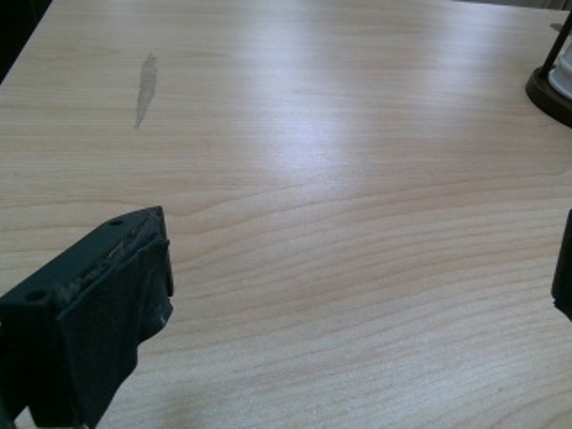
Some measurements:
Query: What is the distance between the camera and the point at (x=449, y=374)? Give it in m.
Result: 0.124 m
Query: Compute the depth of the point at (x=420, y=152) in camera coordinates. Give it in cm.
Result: 21.7 cm
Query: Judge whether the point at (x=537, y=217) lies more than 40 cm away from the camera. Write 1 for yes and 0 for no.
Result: 0
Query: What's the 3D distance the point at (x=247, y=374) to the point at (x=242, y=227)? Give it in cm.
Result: 6.2 cm
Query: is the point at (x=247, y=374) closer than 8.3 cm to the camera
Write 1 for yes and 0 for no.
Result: 0
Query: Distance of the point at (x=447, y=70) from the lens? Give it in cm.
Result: 31.0 cm
